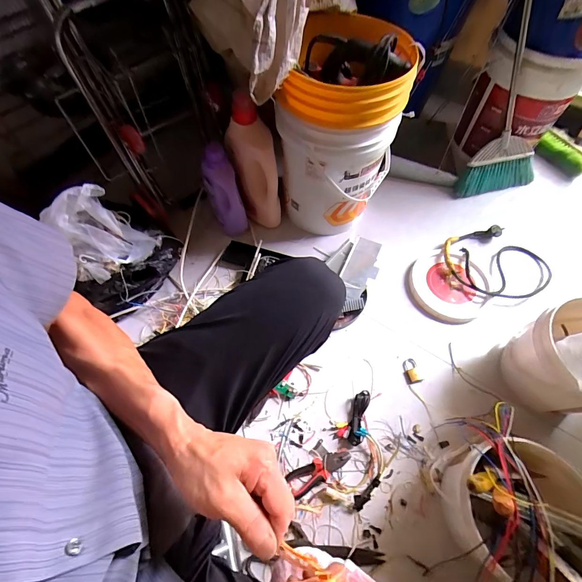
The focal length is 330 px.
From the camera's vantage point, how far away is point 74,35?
65.8cm

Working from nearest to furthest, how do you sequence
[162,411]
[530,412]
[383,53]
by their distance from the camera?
[162,411] < [383,53] < [530,412]

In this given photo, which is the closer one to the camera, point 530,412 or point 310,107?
point 310,107

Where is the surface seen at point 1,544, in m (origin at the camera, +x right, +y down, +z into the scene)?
(-0.168, 0.147, 0.194)

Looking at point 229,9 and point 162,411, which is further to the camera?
point 229,9

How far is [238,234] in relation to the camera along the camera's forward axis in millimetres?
1033

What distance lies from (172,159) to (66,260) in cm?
68.2

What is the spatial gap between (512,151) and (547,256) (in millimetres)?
722

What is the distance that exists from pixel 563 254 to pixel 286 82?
154.0 centimetres

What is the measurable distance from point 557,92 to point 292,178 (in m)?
0.818

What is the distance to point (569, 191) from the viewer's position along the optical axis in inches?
56.06

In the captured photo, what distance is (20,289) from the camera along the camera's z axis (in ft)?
0.923

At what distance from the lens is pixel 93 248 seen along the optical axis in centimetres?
77.3

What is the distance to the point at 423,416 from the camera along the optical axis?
779mm

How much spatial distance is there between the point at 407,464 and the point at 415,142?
1.010 meters

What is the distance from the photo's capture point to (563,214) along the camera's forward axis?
57.96 inches

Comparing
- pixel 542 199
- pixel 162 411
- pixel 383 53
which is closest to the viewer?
pixel 162 411

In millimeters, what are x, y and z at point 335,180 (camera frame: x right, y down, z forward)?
(111, -276, 836)

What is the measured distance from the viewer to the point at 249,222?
3.500 feet

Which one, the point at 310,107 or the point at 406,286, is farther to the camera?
the point at 406,286

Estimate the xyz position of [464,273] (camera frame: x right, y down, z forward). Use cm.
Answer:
(48.8, -4.9, 94.2)

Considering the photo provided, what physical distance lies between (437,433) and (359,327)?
299mm

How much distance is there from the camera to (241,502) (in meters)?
0.273
